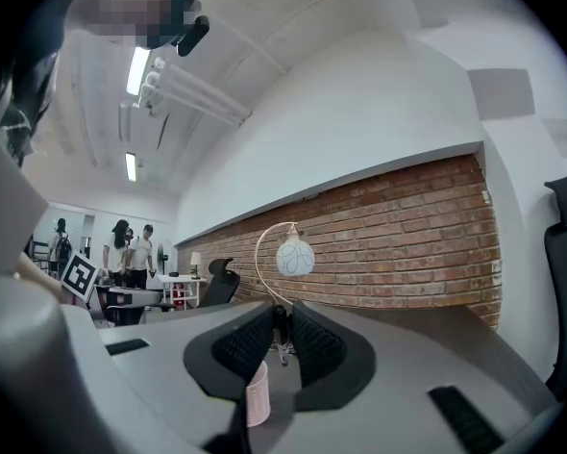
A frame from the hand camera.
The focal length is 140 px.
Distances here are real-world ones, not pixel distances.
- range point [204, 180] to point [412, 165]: 2.76 m
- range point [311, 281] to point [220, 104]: 2.24 m
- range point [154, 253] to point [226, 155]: 3.70 m
